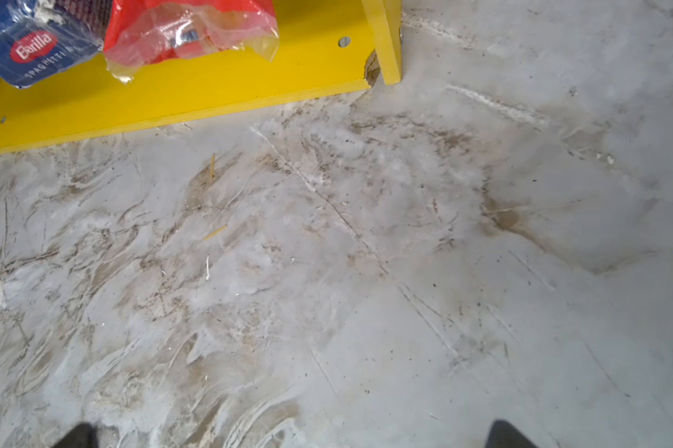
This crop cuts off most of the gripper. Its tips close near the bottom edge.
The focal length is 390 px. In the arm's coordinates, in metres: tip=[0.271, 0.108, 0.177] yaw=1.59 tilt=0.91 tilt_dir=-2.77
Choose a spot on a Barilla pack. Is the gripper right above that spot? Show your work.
Barilla pack: at (42, 19)
Where the gripper would land: (400, 404)
Gap right in the picture ≈ -0.114 m
Gap up in the picture ≈ 0.155 m
Picture right, in the arm's axes = (cos(yaw), sin(yaw)) = (cos(1.59), sin(1.59)) = (-0.019, 1.000)
Picture up, in the arm's axes = (-sin(yaw), cos(yaw)) = (-1.000, -0.019)
Move = gap right × picture right + gap up × picture up = -0.114 × (-0.019, 1.000) + 0.155 × (-1.000, -0.019) = (-0.153, -0.117) m
Target = tip + move = (0.271, 0.108) + (-0.153, -0.117) = (0.118, -0.009) m
Length of the move = √((-0.153)² + (-0.117)²) = 0.193 m
Lined up (within 0.02 m)? 0.193 ≥ 0.02, so no
